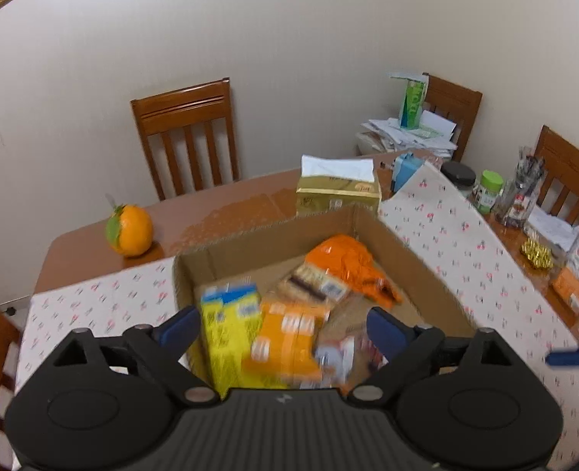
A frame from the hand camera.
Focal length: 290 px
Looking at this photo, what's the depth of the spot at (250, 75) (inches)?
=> 40.2 inches.
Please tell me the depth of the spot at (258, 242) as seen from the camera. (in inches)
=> 13.8 inches.
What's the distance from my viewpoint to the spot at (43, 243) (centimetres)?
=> 102.8 centimetres.
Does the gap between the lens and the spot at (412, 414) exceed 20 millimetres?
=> Yes.
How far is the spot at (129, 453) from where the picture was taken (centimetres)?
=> 3.5 centimetres.
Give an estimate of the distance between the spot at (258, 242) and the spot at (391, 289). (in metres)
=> 0.168 metres.
